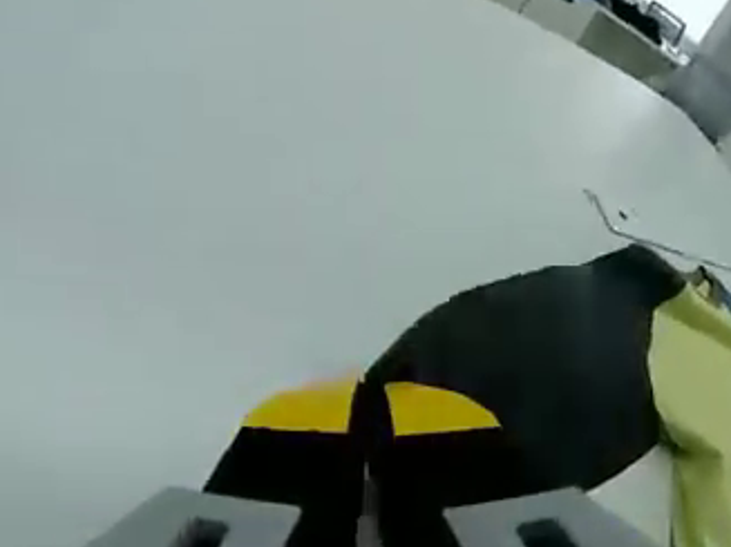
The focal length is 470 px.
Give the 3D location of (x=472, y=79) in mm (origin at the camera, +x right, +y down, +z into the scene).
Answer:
(114, -201, 456)

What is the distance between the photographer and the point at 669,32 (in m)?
3.413

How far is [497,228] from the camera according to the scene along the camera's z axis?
31.1 centimetres

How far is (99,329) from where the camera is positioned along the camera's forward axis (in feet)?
0.542

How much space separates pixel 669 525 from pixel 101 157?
0.383 metres

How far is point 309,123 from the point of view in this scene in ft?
0.975

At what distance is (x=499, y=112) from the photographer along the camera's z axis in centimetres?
43.1

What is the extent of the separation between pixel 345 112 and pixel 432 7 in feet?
1.197

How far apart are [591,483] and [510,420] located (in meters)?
0.064

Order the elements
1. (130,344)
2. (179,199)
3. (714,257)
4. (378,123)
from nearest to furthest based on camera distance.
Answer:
1. (130,344)
2. (179,199)
3. (378,123)
4. (714,257)

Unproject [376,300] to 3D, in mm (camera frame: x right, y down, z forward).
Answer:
(6, 13, 234)

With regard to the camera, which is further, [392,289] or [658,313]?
[658,313]

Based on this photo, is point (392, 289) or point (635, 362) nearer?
point (392, 289)

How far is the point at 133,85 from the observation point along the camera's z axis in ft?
0.816

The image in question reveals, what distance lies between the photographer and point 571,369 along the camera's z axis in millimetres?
251

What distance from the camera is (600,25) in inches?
89.91

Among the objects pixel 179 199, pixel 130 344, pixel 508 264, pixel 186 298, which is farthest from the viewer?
pixel 508 264

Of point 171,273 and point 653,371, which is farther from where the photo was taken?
point 653,371

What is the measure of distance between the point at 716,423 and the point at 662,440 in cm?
8.2

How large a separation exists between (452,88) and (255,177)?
0.843 ft

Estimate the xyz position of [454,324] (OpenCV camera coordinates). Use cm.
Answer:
(4.4, 2.6, 23.3)

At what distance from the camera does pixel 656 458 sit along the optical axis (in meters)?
0.241

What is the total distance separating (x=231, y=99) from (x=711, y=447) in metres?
0.386
